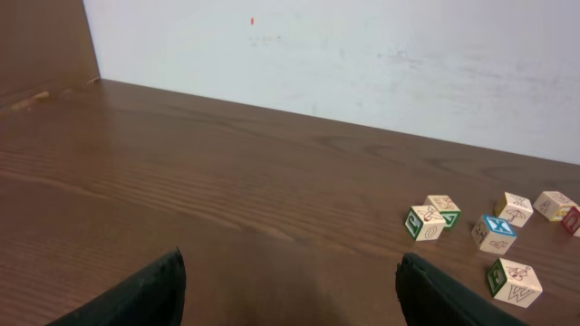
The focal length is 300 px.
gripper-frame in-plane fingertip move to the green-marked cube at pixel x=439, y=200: right: 18 cm; down: 13 cm
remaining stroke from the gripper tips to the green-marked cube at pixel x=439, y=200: 24 cm
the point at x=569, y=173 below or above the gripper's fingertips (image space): above
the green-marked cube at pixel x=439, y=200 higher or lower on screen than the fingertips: higher
